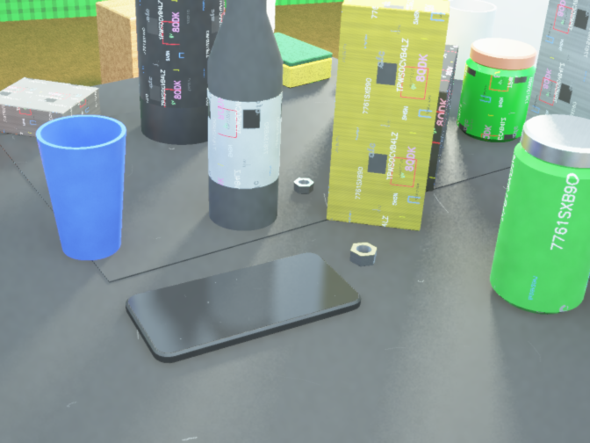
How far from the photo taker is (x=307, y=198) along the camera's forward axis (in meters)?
0.74

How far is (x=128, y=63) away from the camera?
2.41 meters

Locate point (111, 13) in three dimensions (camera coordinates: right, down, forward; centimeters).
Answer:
(-54.3, -61.6, 240.8)

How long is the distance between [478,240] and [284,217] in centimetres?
16.7

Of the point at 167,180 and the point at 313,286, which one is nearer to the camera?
the point at 313,286

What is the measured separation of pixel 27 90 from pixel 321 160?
1.065 feet

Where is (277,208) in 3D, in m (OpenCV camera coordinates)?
(-0.016, -0.011, 0.703)

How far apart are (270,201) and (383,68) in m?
0.14

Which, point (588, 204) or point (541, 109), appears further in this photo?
point (541, 109)

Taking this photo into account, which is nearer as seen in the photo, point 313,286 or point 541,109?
point 313,286

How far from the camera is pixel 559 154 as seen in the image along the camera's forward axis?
0.54 metres

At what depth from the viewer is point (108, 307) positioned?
583 mm

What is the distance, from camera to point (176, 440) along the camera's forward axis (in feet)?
1.55

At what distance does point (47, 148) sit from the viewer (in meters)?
0.58

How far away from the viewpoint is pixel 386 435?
48.3 centimetres

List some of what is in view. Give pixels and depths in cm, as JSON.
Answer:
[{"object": "nut", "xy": [303, 185], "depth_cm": 74.6}, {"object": "box", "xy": [385, 110], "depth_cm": 65.2}, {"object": "phone", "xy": [239, 306], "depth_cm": 57.8}, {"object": "jar", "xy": [496, 90], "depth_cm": 84.3}]

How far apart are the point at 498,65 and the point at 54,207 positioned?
1.545ft

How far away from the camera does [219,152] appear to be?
657 mm
